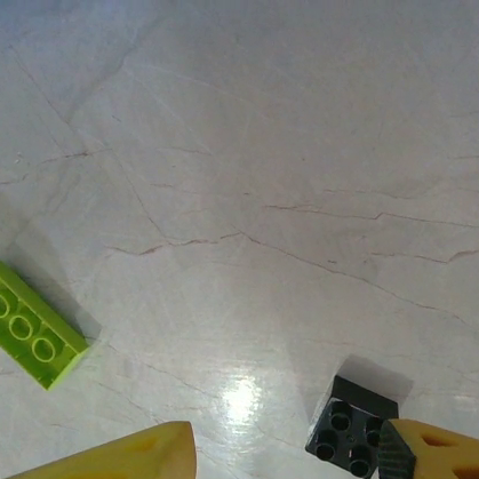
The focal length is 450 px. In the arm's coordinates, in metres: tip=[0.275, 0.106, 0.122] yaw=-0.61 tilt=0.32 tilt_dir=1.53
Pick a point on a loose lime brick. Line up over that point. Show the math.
Loose lime brick: pixel (24, 324)
Where the gripper would land: (330, 306)
Offset right in the image ~ -0.157 m
Offset up in the image ~ -0.015 m
Image right, in the arm's axes = (cos(yaw), sin(yaw)) = (cos(-0.61), sin(-0.61)) = (0.820, -0.573)
Image up, in the arm's axes = (-sin(yaw), cos(yaw)) = (0.573, 0.820)
Move = offset right * image right + offset up * image up = -0.157 * (0.820, -0.573) + (-0.015) * (0.573, 0.820) = (-0.137, 0.078) m
Target = tip + move = (0.275, 0.106) + (-0.137, 0.078) = (0.138, 0.184) m
Length of the move = sqrt((-0.137)**2 + 0.078**2) = 0.158 m
Lined up already (within 0.02 m)? 0.158 >= 0.02, so no
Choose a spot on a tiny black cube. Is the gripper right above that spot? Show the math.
Tiny black cube: pixel (354, 426)
Where the gripper would land: (330, 306)
Offset right in the image ~ 0.012 m
Offset up in the image ~ -0.049 m
Image right, in the arm's axes = (cos(yaw), sin(yaw)) = (cos(-0.61), sin(-0.61)) = (0.820, -0.573)
Image up, in the arm's axes = (-sin(yaw), cos(yaw)) = (0.573, 0.820)
Move = offset right * image right + offset up * image up = 0.012 * (0.820, -0.573) + (-0.049) * (0.573, 0.820) = (-0.018, -0.047) m
Target = tip + move = (0.275, 0.106) + (-0.018, -0.047) = (0.257, 0.059) m
Length of the move = sqrt((-0.018)**2 + (-0.047)**2) = 0.050 m
Lined up (within 0.02 m)? 0.050 >= 0.02, so no
